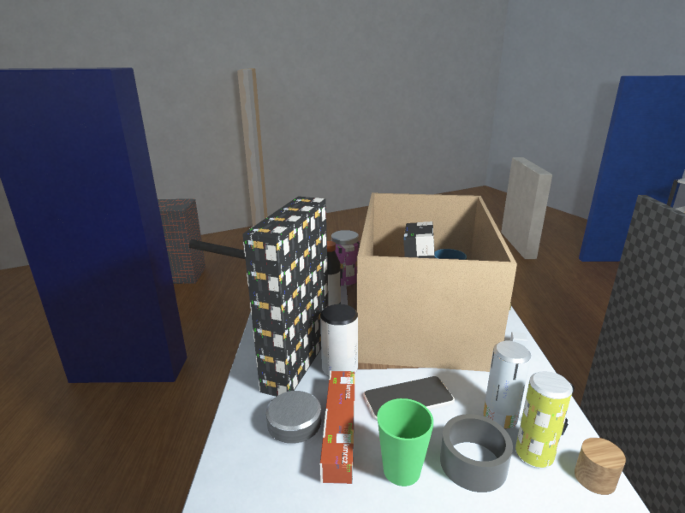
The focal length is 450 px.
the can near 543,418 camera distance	23.5 inches
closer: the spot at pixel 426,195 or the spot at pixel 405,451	The spot at pixel 405,451
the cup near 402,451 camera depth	22.5 inches
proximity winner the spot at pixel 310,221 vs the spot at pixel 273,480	The spot at pixel 273,480
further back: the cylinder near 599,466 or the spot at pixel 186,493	The spot at pixel 186,493
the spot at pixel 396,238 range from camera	44.7 inches
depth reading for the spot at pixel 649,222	43.1 inches
